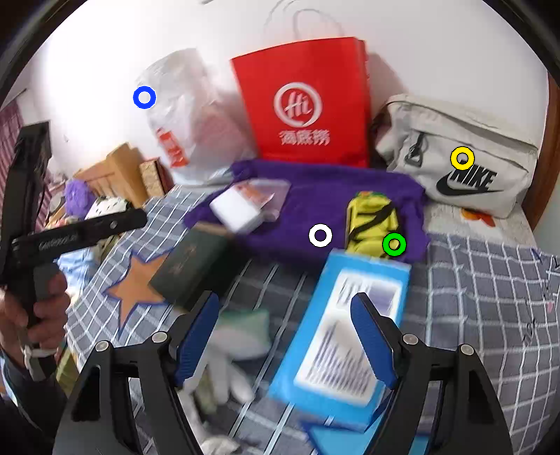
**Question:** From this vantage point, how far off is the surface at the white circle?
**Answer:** 31.6 centimetres

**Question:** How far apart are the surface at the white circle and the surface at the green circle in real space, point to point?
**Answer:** 11.5 centimetres

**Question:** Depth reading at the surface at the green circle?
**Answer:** 23.1 centimetres

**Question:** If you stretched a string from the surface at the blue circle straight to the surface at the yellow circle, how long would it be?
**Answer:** 61.5 centimetres

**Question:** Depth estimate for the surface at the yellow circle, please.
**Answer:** 24.3 centimetres

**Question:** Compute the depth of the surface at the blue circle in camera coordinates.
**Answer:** 31.3 centimetres

